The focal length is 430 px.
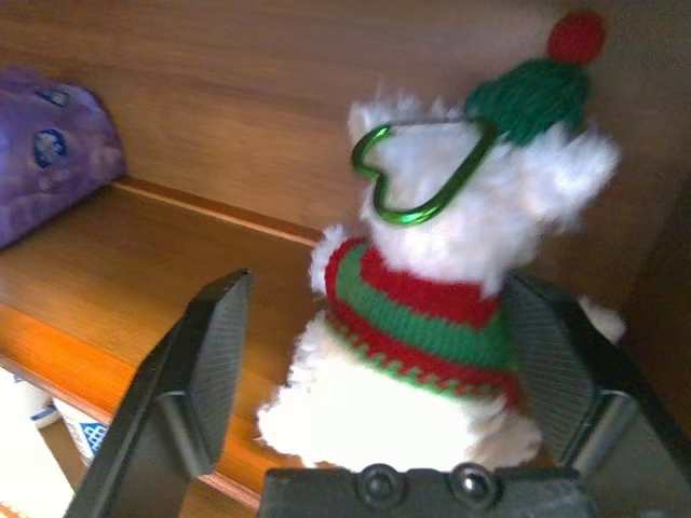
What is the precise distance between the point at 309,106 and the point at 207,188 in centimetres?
12.4

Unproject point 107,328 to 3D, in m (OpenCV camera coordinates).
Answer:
(-0.126, 0.038, 0.229)

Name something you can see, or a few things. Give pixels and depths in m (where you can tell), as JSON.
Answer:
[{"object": "white bottle", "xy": [26, 401]}, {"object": "toy", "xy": [443, 292], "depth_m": 0.123}]

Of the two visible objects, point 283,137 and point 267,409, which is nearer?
point 267,409

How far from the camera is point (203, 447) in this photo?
77mm

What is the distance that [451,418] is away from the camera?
13.0cm

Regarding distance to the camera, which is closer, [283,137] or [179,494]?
[179,494]

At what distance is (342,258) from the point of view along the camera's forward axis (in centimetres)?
15.3

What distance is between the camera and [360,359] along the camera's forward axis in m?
0.139

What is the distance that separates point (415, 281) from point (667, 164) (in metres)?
0.152

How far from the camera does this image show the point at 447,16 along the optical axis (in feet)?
0.662

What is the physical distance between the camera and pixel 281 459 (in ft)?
0.506

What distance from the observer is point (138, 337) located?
0.735 feet

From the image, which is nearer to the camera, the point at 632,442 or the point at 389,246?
the point at 632,442

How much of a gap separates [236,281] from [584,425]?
0.078m

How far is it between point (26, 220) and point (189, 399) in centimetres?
30.2

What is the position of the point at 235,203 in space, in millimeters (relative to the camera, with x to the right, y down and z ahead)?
(-83, -44, 338)

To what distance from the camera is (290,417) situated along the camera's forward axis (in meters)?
0.153
